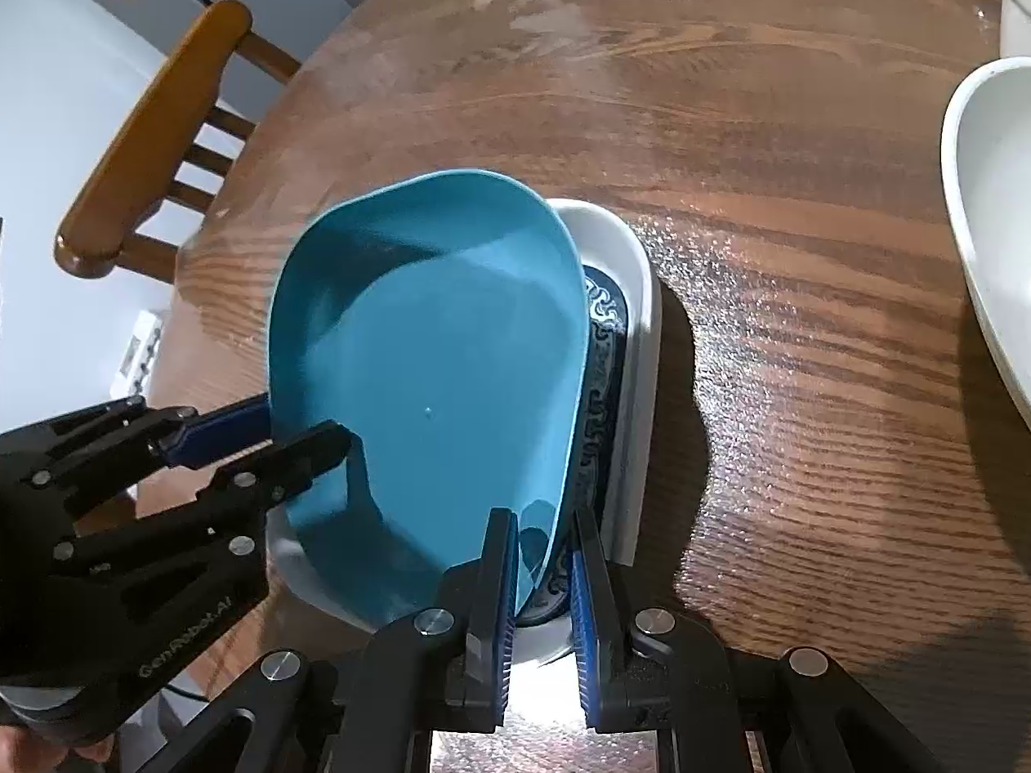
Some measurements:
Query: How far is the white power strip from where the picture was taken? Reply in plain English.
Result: I'd estimate 1200 mm.
